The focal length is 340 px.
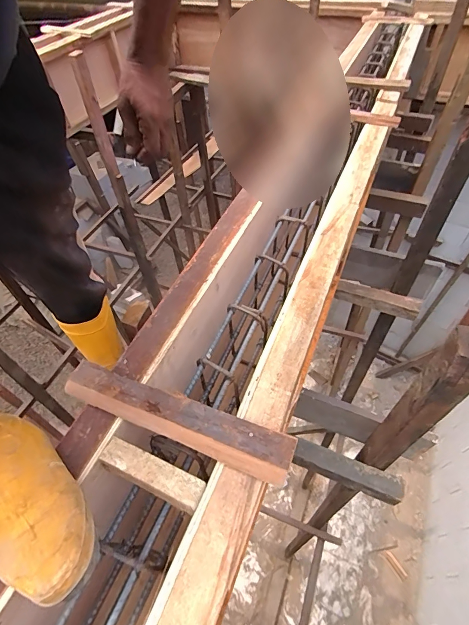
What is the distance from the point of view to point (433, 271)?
3.675 feet

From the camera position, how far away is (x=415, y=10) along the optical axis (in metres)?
1.774

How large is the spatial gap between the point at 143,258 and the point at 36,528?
2.344m

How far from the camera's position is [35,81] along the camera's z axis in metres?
0.444

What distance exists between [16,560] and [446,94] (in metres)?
2.275

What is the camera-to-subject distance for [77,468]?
465 mm

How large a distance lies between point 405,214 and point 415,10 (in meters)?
1.184

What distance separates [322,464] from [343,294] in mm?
573

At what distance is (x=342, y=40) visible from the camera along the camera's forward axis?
1798mm

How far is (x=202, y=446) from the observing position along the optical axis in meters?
0.475

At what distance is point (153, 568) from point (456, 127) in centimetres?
149.7

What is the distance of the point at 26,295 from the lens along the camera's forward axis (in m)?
2.546

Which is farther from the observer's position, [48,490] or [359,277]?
[359,277]

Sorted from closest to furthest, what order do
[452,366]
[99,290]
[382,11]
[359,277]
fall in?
[452,366]
[99,290]
[359,277]
[382,11]

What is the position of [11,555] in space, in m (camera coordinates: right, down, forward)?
(-0.244, 0.267, 0.377)

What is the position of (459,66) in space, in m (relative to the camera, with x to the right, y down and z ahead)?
(1.042, -1.142, 1.593)

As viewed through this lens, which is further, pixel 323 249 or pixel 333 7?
pixel 333 7

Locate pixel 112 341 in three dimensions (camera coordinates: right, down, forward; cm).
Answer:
(-28.6, 6.8, 80.3)

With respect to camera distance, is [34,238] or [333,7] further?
[333,7]

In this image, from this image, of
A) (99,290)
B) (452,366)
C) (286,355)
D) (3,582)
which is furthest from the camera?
(99,290)

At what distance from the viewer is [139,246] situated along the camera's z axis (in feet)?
8.213

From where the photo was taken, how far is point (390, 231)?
230.3cm

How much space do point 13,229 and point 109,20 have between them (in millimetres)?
2243
